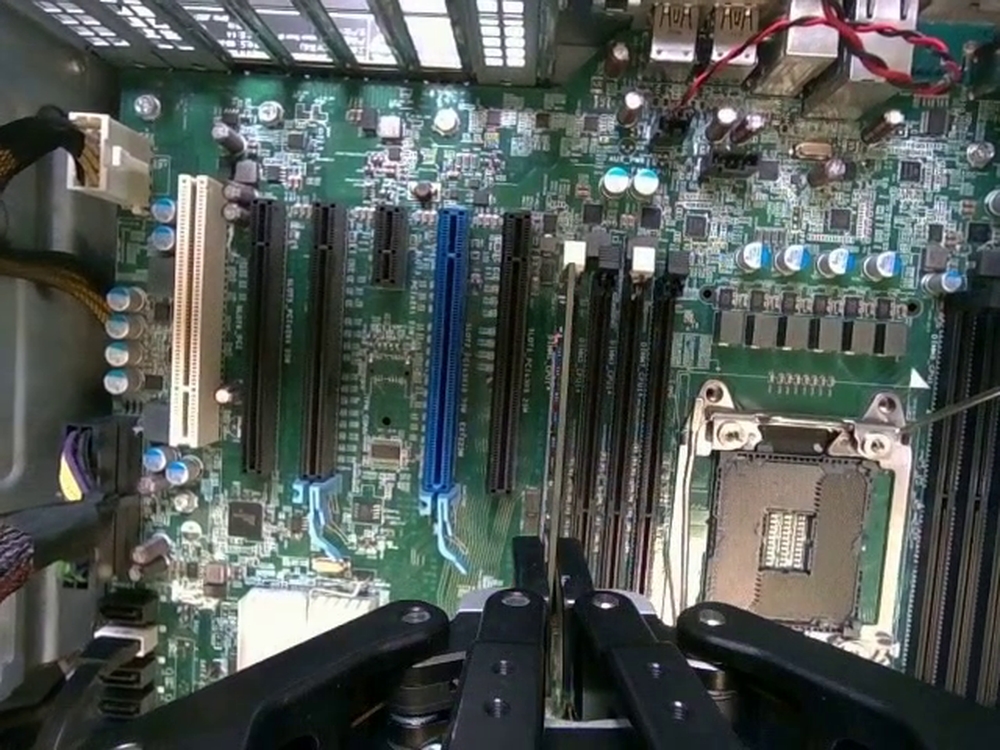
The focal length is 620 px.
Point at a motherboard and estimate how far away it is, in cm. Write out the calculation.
Pixel: (599, 313)
Edge pixels: (108, 386), (938, 361)
Size in the image = √((938 - 108)² + (386 - 361)²) = 830 px
Real size ≈ 27.1 cm
Distance from the camera = focal length · real size / size in the image = 620 · 27.1 / 830 = 20.2 cm
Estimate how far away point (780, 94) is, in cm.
19.4
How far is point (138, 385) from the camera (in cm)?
20.7
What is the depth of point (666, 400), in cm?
19.9
